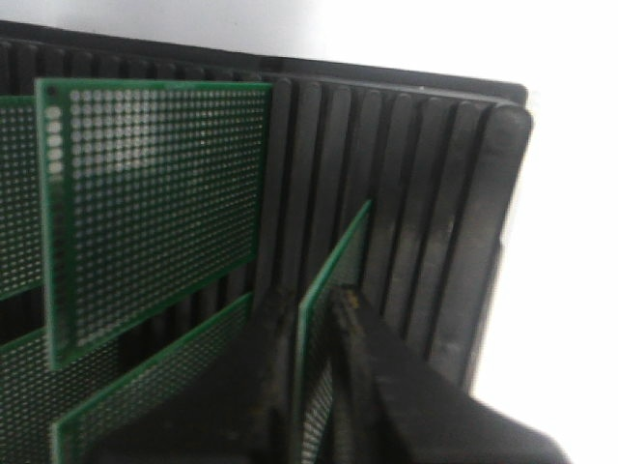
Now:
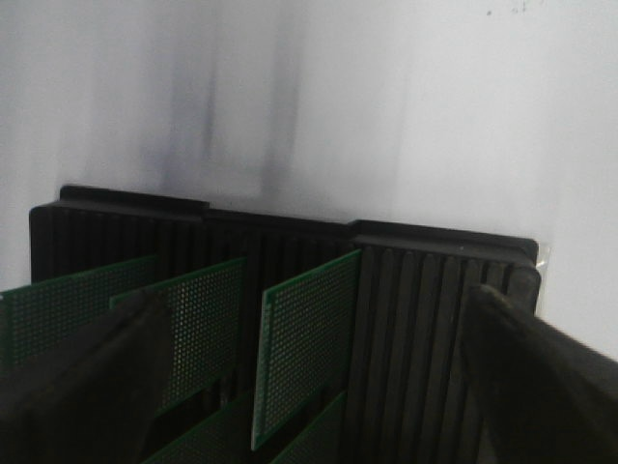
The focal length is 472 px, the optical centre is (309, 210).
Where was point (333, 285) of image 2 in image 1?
[219, 124]
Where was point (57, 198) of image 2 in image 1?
out of view
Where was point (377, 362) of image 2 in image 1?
[293, 250]
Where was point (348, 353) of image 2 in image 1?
[253, 239]
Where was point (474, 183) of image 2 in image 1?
[444, 0]
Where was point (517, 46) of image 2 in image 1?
out of view
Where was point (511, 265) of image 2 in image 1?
[491, 106]
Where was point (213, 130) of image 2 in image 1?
out of view
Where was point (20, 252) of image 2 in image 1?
out of view
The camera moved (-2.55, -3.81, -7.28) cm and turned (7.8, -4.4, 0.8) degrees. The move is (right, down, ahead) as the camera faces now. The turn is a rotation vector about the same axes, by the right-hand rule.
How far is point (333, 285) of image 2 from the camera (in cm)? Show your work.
In image 1: (219, 124)
Lens distortion: small
With the camera's turn undone = (219, 124) rotated by (-7.8, 4.4, -0.8) degrees = (256, 191)
Shift in y = 191 − 285 = -94 px
Pixels from centre = 191 − 210 = -19 px
Depth = (focal length × move down − pixels from centre × move ahead) ÷ shift = (472 × (-3.81) − (-19) × (-7.28)) ÷ (-94) = (-1798.32 − 138.32) ÷ (-94) = -1936.64 ÷ (-94) = 20.6 cm
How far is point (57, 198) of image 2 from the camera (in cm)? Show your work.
In image 1: out of view, so can't triangulate
Depth by eye ≈ 29.1 cm
